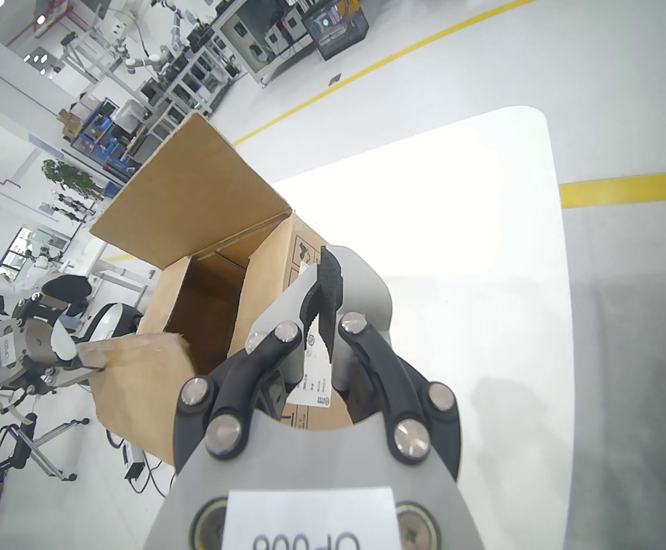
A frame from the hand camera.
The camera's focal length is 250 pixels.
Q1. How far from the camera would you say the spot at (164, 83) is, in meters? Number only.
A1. 3.97

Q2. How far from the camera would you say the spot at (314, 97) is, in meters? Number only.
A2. 2.25

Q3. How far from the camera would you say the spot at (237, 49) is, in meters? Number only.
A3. 2.97

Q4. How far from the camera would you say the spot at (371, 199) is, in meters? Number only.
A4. 0.43

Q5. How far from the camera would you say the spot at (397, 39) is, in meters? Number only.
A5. 1.88

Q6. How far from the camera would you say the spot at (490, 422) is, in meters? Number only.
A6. 0.22

